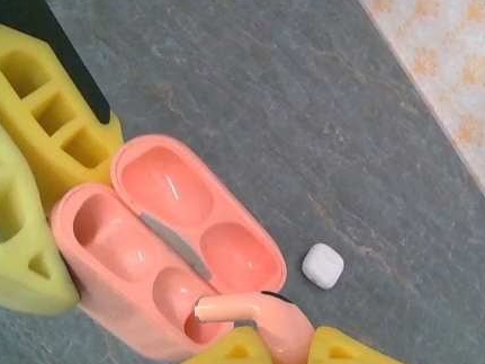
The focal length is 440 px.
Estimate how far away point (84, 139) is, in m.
0.12
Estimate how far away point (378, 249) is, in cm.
56.9
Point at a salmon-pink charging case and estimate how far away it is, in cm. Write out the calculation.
Location: (140, 284)
Edges: (88, 312), (230, 193)
Apparent size = √((230 - 88)² + (312 - 193)²) = 185 px
True size ≈ 5.1 cm
Distance = focal length × true size / apparent size = 440 × 5.1 / 185 = 12.1 cm
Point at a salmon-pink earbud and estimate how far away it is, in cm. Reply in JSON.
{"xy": [285, 329], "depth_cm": 8.9}
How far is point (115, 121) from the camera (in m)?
0.13
